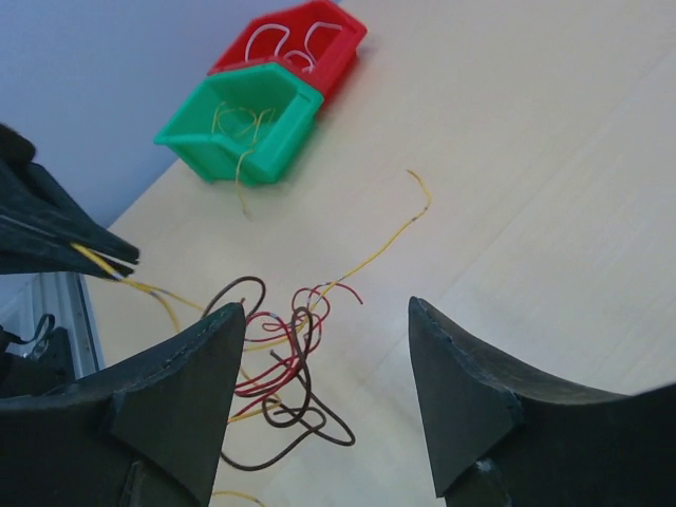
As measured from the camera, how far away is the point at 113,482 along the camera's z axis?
0.07 meters

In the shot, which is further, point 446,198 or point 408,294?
point 446,198

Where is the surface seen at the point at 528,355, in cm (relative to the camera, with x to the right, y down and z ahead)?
(11.3, 5.9, 24.9)

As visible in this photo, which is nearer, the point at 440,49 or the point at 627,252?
the point at 627,252

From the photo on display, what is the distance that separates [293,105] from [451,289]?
0.29 metres

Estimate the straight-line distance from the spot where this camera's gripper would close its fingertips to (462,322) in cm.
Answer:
16.0

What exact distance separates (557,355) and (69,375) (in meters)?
0.49

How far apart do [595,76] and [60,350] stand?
0.63 m

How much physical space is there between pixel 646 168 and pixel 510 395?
285 millimetres

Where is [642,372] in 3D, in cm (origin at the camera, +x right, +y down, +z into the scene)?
(15.9, 6.1, 21.7)

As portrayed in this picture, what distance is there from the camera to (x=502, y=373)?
0.08 metres

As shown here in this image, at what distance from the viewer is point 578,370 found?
0.23 m

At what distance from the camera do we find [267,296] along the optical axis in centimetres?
38.6

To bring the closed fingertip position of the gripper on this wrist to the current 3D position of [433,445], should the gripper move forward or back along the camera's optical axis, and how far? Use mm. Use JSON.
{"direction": "back", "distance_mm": 38}

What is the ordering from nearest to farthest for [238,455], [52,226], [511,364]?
1. [511,364]
2. [52,226]
3. [238,455]

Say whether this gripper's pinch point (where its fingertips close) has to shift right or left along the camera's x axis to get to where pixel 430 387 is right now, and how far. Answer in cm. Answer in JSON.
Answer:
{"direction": "right", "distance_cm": 3.0}

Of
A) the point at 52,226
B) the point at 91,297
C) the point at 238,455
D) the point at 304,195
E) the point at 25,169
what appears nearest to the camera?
the point at 52,226

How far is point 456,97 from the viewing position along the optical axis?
40.6cm

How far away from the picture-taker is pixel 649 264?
0.797ft

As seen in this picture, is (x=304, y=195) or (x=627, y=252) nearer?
(x=627, y=252)

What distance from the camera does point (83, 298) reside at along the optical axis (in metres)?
0.56

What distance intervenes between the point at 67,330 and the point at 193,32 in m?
0.46

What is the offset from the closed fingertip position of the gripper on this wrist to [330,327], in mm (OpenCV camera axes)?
(-3, 38, 183)

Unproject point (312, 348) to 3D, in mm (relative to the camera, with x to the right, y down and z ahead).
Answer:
(-22, 72, 330)

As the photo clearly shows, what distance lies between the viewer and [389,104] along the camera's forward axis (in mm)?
454

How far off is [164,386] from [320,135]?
43.9 centimetres

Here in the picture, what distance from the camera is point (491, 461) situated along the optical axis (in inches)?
2.68
